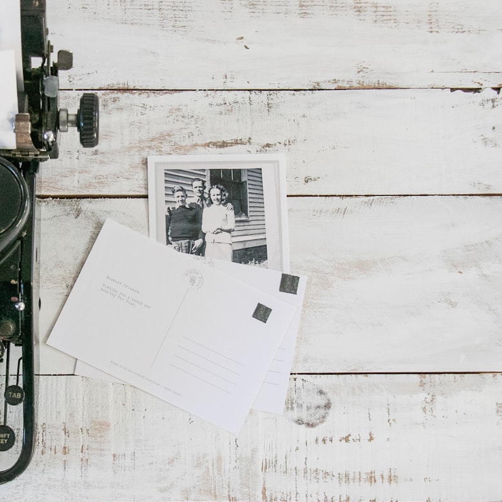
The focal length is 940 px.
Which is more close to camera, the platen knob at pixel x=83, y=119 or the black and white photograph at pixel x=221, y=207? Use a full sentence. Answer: For the platen knob at pixel x=83, y=119 versus the black and white photograph at pixel x=221, y=207, closer to the camera is the platen knob.
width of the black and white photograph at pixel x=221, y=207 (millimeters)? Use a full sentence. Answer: The width across the black and white photograph at pixel x=221, y=207 works out to 104 millimeters.
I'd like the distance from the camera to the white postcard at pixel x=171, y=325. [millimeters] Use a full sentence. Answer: In this image, the depth of the white postcard at pixel x=171, y=325 is roughly 673 millimeters.
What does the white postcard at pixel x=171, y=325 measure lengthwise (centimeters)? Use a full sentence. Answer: Judging from the image, the white postcard at pixel x=171, y=325 is about 15 centimeters long.
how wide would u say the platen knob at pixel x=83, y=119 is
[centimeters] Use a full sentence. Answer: The width of the platen knob at pixel x=83, y=119 is 3 centimeters.
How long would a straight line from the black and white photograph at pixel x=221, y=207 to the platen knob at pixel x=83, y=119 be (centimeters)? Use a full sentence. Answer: From the black and white photograph at pixel x=221, y=207 to the platen knob at pixel x=83, y=119 it is 16 centimeters.
